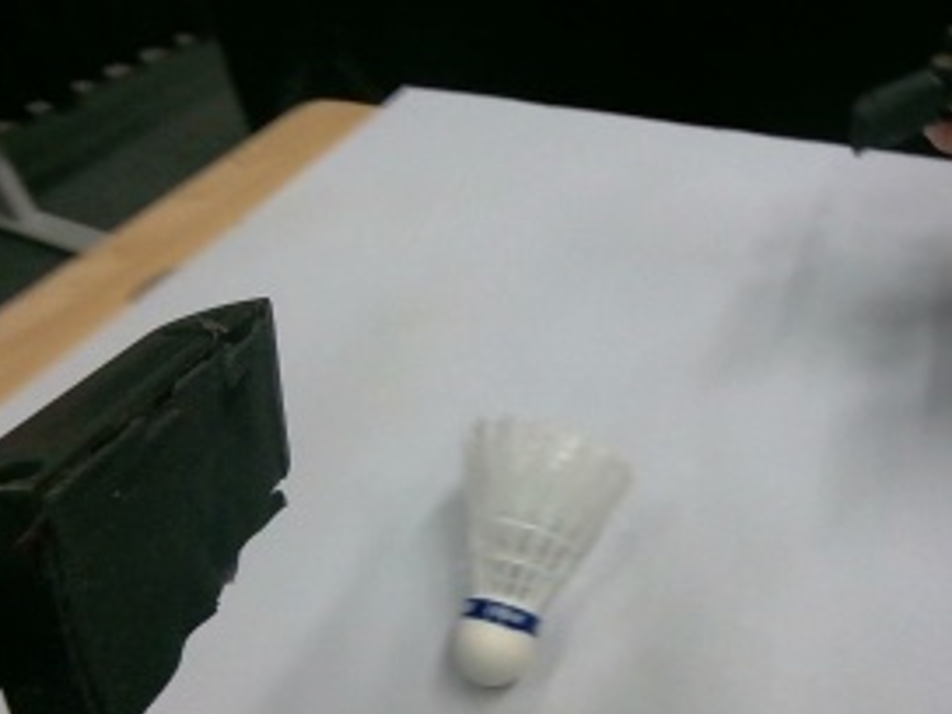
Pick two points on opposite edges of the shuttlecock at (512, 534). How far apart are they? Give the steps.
Physical size: about 7.7 cm
Edge pixels: (452, 655), (563, 433)
Size in the image = sqrt((563 - 452)^2 + (655 - 433)^2) = 248 px
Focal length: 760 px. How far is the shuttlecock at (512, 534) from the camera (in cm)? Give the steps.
Depth = focal length * physical size / size in the image = 760 * 7.7 / 248 = 23.6 cm
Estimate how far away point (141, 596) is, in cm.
6.6
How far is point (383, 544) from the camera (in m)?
0.287
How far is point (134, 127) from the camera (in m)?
1.986
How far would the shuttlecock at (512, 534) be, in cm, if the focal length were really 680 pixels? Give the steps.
Depth = focal length * physical size / size in the image = 680 * 7.7 / 248 = 21.1 cm
